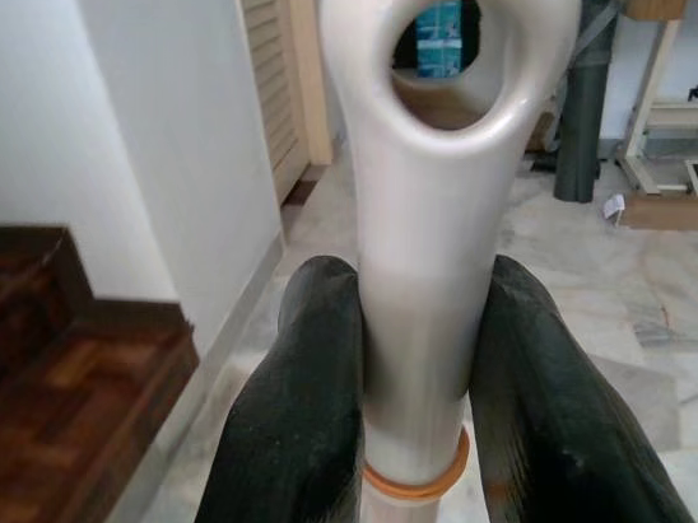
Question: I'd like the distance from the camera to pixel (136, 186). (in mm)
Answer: Roughly 866 mm

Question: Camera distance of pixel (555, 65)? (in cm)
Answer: Roughly 6.2 cm

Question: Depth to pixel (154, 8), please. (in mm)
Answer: Roughly 892 mm

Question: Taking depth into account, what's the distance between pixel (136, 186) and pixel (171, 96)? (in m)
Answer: Roughly 0.190 m

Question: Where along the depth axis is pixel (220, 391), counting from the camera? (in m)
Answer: Roughly 1.102 m

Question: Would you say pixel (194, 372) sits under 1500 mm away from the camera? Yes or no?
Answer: Yes

